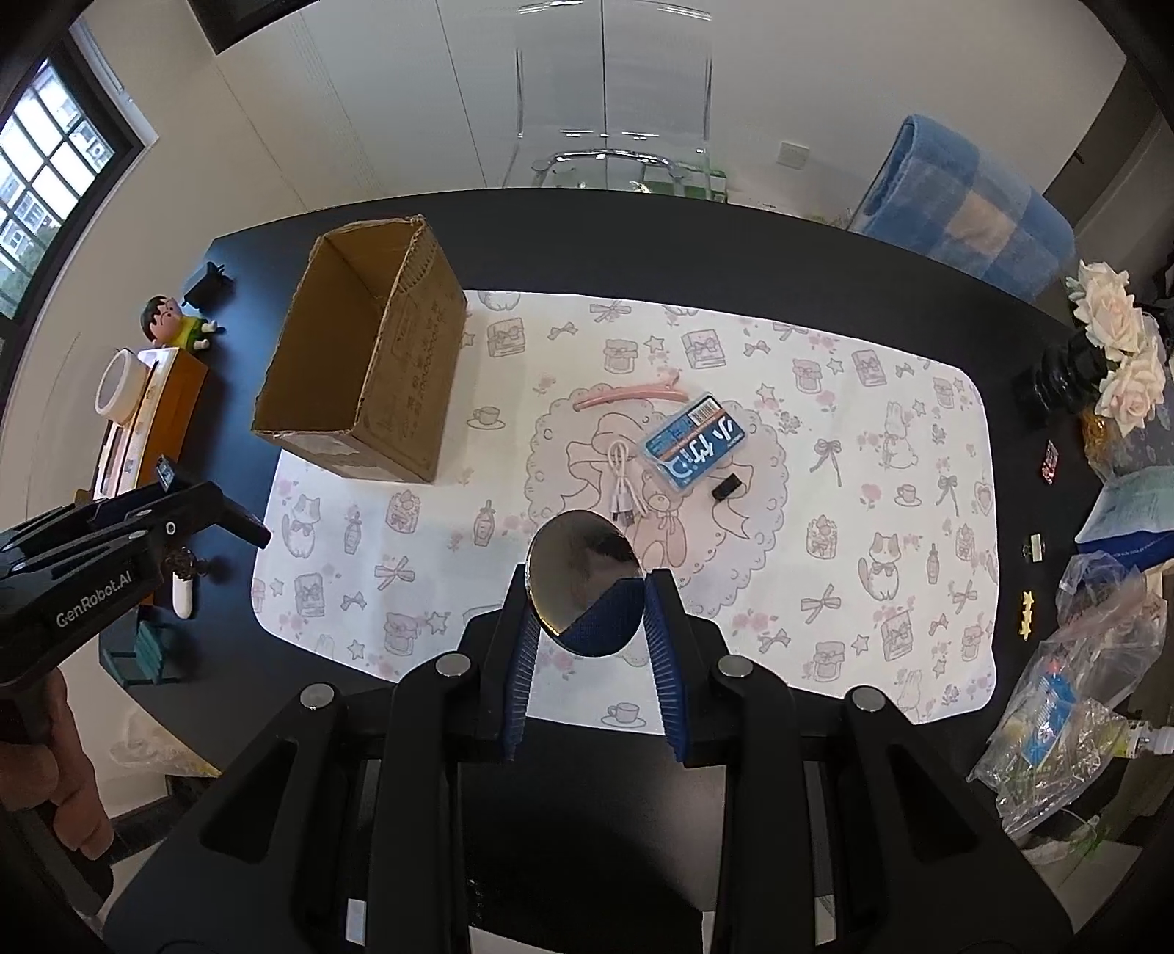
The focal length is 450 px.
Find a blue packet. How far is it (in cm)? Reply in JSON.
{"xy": [687, 448], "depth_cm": 35.1}
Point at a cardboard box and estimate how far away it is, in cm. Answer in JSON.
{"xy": [368, 419], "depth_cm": 27.1}
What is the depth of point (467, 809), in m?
0.303
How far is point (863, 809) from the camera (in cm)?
4.1
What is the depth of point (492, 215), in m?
0.477
